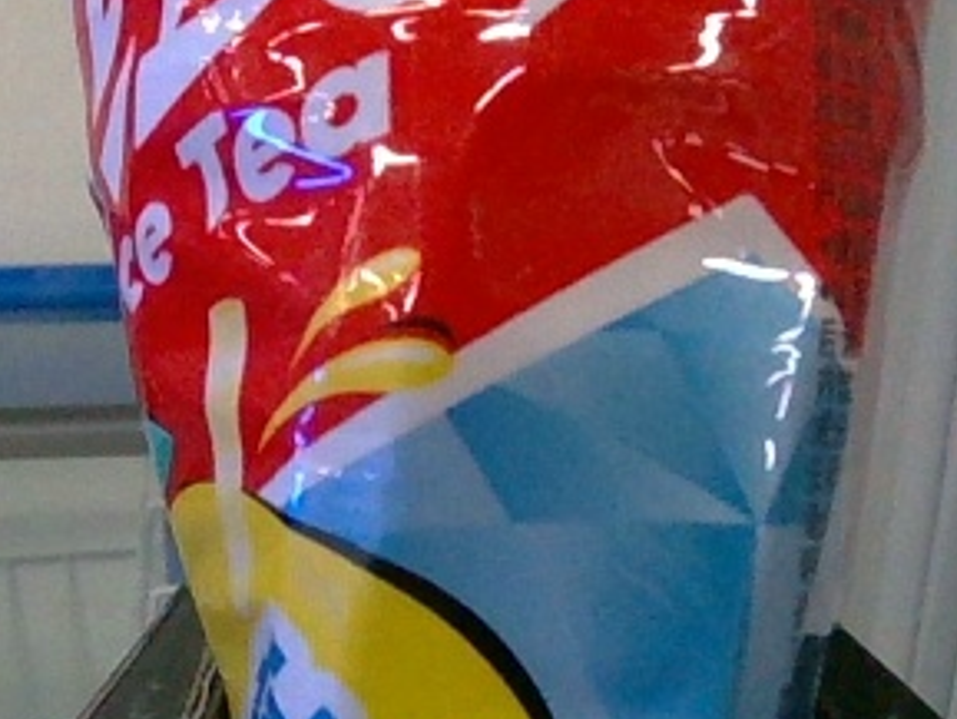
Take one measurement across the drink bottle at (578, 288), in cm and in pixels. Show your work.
True size ≈ 4.2 cm
Edges: (120, 288), (872, 288)
Size in pixels = 872 − 120 = 752 px
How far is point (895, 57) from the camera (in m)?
0.072
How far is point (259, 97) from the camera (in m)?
0.072
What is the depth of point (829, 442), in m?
0.067
